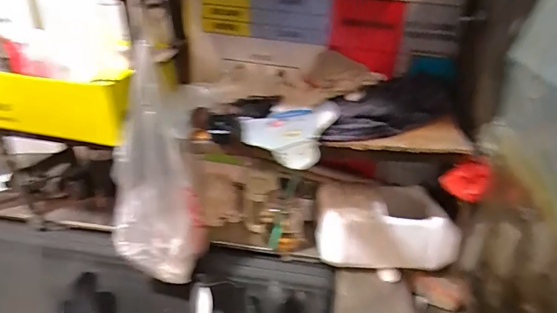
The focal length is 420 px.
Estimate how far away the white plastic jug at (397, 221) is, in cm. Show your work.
Opposite edges: (315, 227), (461, 233)
Real size: about 29.9 cm
Size in the image = sqrt((461 - 315)^2 + (233 - 227)^2) = 146 px
Distance from the camera = focal length * real size / size in the image = 420 * 29.9 / 146 = 86.0 cm
